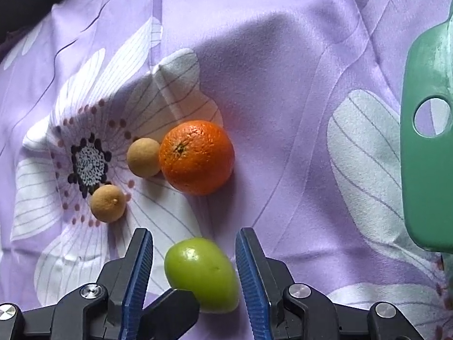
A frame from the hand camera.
How much jaw opening does the orange located at (195, 154) require? Use a full sentence.
The physical width of the orange located at (195, 154) comes out to 1.6 inches.

Which is more close to camera, the green fruit or the purple flowered cloth? Use a full sentence.
Of the two, the green fruit and the purple flowered cloth, the one nearest the camera is the green fruit.

Camera-to-orange located at (195, 154) range? Use a full sentence.
As far as I can tell, the orange located at (195, 154) is 6.0 inches from the camera.

